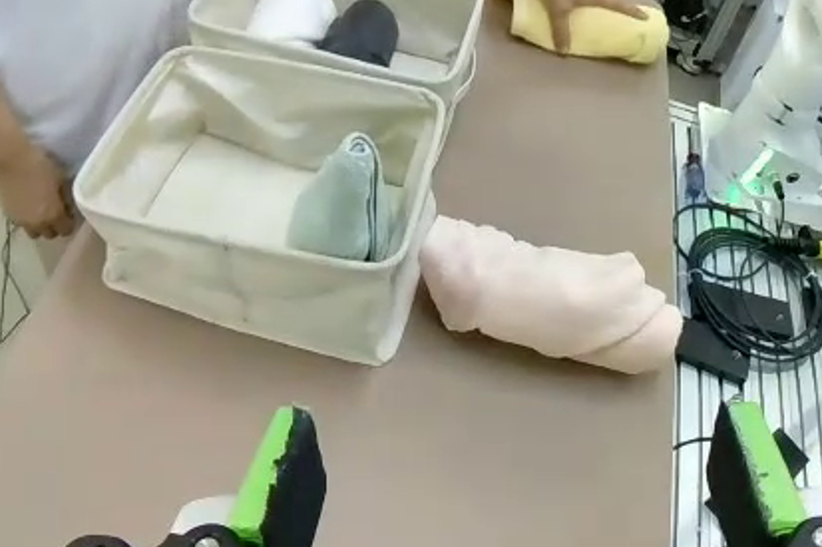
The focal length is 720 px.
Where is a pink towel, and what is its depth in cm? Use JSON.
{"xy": [562, 303], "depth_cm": 60.0}
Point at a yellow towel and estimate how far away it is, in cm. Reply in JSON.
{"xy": [610, 34], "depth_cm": 96.3}
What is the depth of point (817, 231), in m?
1.04
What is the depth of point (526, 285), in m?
0.60
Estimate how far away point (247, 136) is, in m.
0.70
